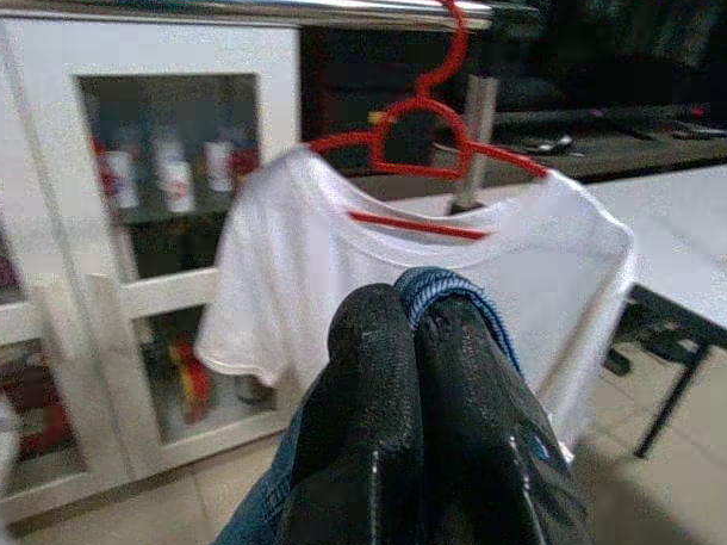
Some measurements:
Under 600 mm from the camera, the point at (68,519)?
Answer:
No
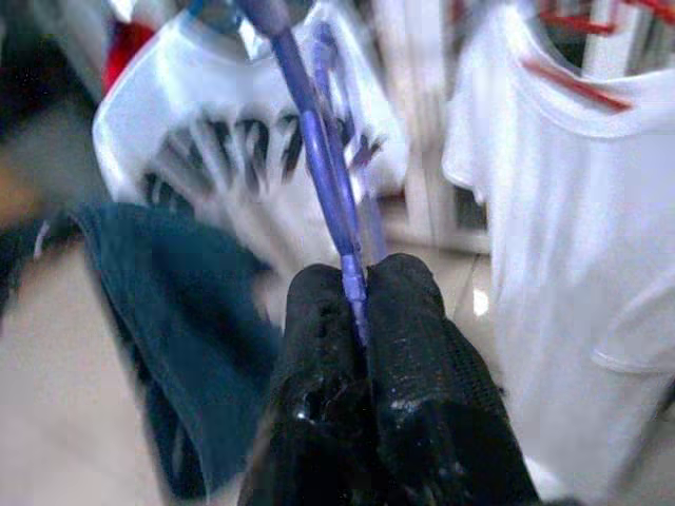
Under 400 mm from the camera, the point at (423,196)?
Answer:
No
